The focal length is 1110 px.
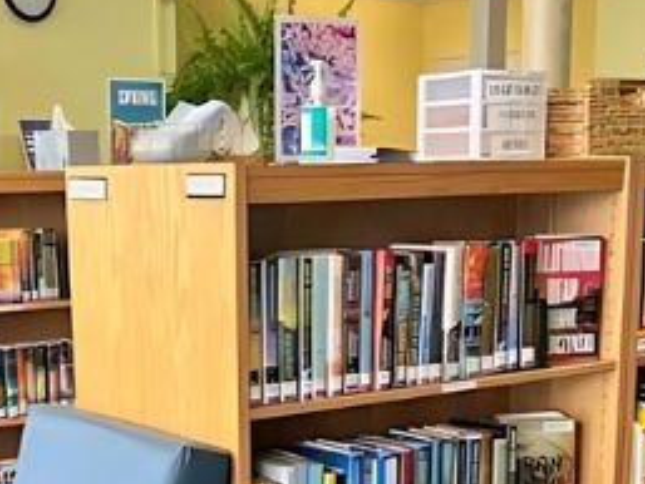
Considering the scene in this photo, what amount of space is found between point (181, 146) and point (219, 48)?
4658 millimetres

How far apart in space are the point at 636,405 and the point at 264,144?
107cm

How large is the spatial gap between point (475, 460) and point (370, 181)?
26.4 inches

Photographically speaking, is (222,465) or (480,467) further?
(480,467)

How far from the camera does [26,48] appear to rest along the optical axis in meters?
6.19

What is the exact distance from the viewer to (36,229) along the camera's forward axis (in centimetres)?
379

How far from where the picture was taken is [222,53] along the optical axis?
666cm

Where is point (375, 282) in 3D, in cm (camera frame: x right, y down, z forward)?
(10, 8, 220)

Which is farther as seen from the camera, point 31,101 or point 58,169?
point 31,101

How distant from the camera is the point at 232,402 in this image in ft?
6.52

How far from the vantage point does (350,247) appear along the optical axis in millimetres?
2551

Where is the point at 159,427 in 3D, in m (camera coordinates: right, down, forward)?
(-0.32, 0.37, 2.16)

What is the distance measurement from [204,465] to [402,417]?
30.0 inches

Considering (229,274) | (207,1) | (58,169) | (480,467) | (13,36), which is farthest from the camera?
(207,1)

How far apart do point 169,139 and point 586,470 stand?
1.25 metres

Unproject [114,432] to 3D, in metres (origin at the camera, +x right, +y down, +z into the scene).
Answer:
(-0.40, 0.37, 2.09)

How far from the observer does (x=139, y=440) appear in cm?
202

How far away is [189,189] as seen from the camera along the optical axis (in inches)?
79.9

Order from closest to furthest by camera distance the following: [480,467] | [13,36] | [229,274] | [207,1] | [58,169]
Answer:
[229,274] < [480,467] < [58,169] < [13,36] < [207,1]

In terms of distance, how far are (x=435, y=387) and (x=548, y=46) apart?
5.22 feet

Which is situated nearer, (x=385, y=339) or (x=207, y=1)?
(x=385, y=339)

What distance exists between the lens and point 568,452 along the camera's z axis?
102 inches

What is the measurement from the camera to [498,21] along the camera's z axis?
8408 millimetres
